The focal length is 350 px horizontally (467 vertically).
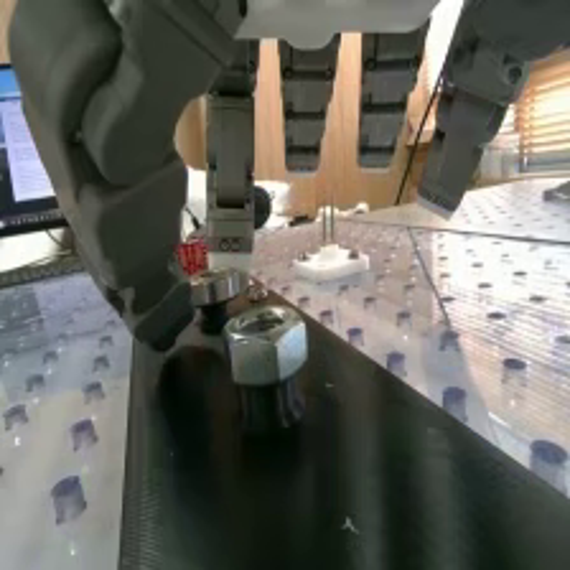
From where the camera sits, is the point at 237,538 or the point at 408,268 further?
the point at 408,268

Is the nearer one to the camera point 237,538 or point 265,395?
point 237,538

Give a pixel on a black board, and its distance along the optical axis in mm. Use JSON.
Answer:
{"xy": [342, 472], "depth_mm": 67}

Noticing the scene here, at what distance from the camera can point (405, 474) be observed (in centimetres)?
6.5

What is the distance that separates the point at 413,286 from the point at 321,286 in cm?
5.1

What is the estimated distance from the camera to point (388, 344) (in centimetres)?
12.8

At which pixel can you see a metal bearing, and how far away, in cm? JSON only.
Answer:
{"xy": [220, 286], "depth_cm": 14.0}

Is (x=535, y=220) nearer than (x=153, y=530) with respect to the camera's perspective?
No

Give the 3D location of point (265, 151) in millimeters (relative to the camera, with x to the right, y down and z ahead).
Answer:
(-171, -749, 2616)

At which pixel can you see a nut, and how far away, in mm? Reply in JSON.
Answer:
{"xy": [268, 344], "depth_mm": 77}

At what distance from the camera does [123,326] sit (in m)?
0.189

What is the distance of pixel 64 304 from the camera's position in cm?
25.6

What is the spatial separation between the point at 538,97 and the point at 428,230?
8.661 feet

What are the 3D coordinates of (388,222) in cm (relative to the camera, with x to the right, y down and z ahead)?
(11.1, -5.2, 39.1)

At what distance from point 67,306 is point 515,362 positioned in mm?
268

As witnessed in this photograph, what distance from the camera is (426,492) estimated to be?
0.061 meters

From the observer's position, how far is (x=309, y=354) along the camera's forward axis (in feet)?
0.371

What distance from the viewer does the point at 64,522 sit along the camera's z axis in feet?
0.248

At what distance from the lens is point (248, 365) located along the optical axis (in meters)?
0.079
